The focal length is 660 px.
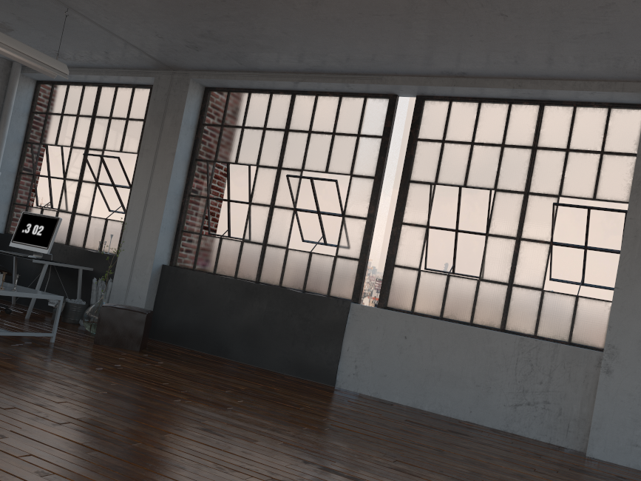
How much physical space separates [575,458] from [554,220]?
2.10 meters

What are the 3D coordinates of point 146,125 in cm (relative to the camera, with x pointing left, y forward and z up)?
(215, 818, 142)

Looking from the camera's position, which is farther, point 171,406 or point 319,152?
point 319,152

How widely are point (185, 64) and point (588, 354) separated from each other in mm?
5404

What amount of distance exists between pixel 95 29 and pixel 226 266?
2956 mm

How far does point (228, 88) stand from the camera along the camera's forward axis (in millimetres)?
8073

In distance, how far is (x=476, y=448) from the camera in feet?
16.3

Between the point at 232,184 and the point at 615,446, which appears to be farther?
the point at 232,184

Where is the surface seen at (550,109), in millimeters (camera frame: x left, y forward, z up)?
(-2228, 6376, 1263)

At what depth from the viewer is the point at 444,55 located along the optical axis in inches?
237

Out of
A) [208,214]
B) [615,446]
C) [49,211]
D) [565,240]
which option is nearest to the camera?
[615,446]

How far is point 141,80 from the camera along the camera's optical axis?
8.50 meters

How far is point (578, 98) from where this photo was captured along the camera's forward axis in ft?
20.2

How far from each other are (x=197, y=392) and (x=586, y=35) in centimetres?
408

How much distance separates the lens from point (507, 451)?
199 inches

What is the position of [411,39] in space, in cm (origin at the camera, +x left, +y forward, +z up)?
(-80, 579, 176)

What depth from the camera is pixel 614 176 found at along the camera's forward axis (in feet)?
19.8

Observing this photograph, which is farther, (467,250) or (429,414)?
(467,250)

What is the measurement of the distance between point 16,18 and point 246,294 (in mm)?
3938

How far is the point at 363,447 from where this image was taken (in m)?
4.28

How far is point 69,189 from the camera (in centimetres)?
906

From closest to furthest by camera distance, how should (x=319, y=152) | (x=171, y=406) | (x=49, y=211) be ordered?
(x=171, y=406), (x=319, y=152), (x=49, y=211)

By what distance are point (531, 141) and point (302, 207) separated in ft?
8.28
